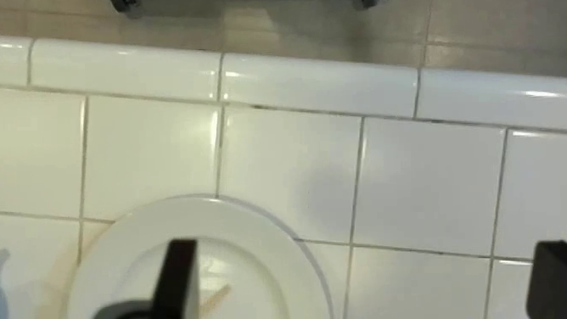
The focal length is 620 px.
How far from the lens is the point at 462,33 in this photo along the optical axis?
142.7 cm

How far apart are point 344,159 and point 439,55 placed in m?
1.005

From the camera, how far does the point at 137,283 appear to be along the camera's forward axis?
0.500 meters

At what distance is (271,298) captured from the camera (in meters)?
0.500

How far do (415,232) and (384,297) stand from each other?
5.8 cm

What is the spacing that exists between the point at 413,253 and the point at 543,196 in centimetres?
11.0

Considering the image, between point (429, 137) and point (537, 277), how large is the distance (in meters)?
0.346

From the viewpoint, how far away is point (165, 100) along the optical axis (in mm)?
500

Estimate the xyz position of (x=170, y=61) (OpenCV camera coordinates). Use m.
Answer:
(-0.091, -0.078, 0.500)

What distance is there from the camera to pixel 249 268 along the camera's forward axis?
0.500m

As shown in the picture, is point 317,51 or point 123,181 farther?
point 317,51

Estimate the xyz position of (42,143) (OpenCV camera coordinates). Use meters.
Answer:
(-0.198, -0.013, 0.504)

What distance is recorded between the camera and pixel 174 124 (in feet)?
1.644

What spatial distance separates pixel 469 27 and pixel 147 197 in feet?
3.632

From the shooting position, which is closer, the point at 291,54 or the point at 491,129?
the point at 491,129

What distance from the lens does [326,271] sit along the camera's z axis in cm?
50.5

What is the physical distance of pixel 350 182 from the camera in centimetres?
50.1

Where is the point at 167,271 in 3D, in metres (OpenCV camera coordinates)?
(-0.026, 0.025, 0.137)

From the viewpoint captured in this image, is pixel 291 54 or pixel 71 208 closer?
pixel 71 208

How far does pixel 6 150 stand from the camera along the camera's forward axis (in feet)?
1.656

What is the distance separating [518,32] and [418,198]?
1053mm
